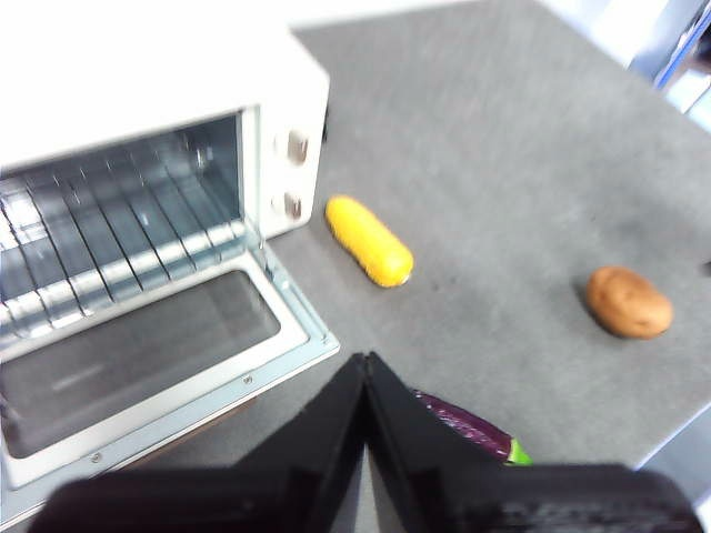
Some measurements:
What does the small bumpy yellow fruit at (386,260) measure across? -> 5 cm
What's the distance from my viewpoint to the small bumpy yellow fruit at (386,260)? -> 54 cm
